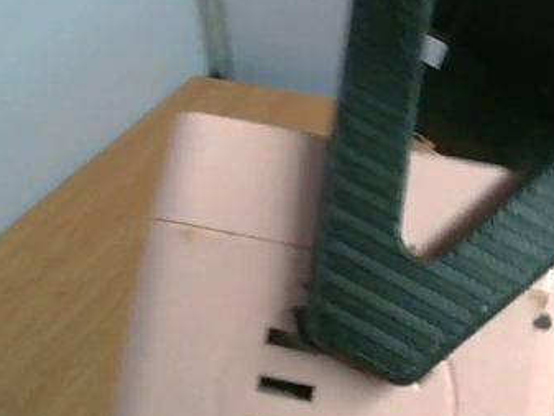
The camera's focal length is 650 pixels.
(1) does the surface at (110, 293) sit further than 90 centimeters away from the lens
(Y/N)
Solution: N.
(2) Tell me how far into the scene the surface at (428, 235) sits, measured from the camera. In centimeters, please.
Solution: Somewhere near 7.8 centimeters.
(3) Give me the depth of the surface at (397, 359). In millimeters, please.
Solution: The surface at (397, 359) sits about 71 millimeters away.
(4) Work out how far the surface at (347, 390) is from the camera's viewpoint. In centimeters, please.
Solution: Roughly 7.8 centimeters.
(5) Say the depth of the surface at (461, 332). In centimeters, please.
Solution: Its depth is about 7.1 centimeters.
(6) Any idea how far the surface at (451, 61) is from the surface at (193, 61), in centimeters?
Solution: The distance is about 78.8 centimeters.
